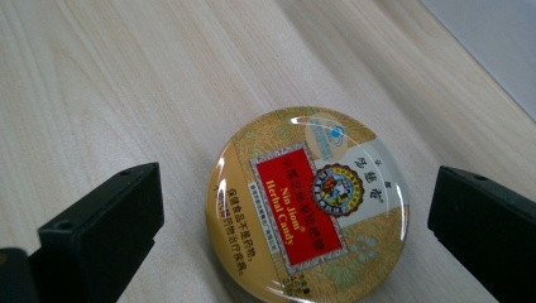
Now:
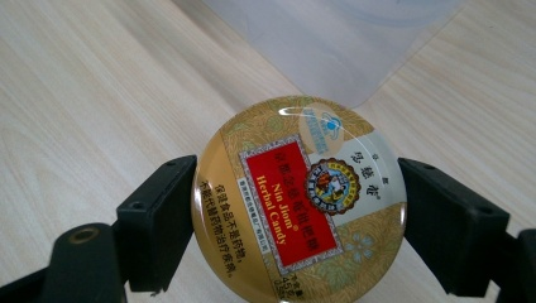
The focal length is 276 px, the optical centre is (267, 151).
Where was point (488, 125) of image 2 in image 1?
out of view
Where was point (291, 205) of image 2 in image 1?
moved
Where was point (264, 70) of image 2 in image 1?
[478, 86]
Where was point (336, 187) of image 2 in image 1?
moved
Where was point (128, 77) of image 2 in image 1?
[265, 63]
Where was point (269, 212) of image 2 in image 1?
moved
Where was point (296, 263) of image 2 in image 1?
moved
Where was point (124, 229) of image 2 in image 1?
on the gripper
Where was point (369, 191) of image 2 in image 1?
moved
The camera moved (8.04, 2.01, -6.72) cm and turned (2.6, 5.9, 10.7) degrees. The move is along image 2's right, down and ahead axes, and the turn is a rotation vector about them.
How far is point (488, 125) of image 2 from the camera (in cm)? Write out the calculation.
Same point in image 1: out of view, so can't triangulate
Depth: about 19.7 cm
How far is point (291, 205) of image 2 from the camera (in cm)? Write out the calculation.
Same point in image 1: it moved, so can't triangulate
Depth: about 7.5 cm
